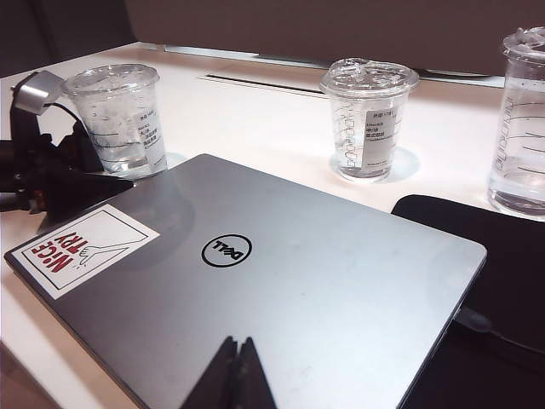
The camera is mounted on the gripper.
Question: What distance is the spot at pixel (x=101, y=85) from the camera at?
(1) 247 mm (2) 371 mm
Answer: (2) 371 mm

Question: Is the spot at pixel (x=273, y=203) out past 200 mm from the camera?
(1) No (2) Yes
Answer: (2) Yes

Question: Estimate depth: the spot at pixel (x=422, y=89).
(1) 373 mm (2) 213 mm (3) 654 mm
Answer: (3) 654 mm

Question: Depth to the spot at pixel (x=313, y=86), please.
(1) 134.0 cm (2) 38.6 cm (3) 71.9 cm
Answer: (3) 71.9 cm

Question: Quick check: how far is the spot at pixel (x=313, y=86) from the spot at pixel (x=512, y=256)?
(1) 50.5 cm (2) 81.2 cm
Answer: (1) 50.5 cm

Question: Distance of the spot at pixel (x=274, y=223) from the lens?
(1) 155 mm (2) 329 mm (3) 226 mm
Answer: (2) 329 mm

